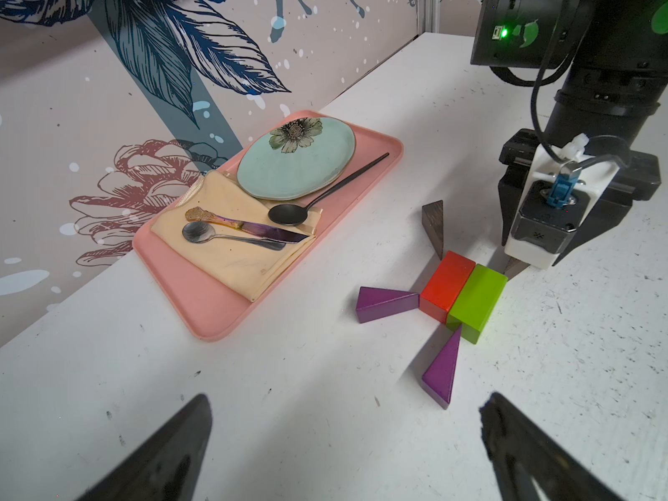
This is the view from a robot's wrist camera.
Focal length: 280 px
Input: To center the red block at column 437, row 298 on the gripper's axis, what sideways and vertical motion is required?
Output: It's 0.086 m right and 0.074 m down.
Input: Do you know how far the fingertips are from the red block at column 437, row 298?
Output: Around 0.190 m, I'd say.
